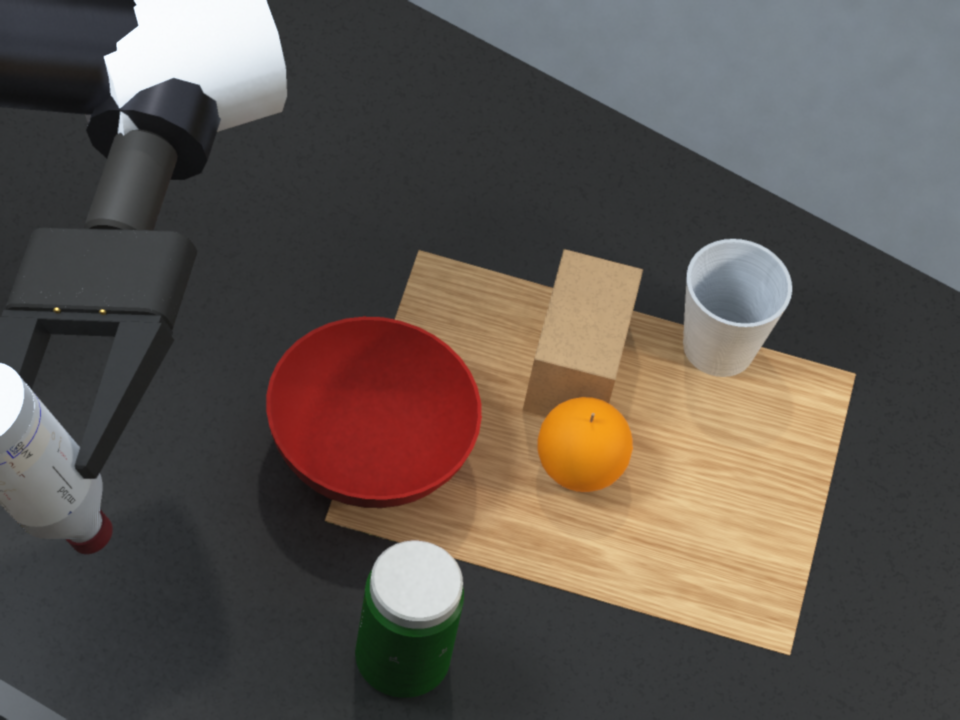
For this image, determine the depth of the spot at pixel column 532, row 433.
7.6 ft.
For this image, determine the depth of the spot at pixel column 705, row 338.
7.6 ft.
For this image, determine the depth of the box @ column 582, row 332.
7.5 ft.
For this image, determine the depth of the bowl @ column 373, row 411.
7.6 ft.
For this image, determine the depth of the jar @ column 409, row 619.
6.8 ft.
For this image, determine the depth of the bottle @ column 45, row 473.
6.0 ft.
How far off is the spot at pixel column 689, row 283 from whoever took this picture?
7.6 ft.
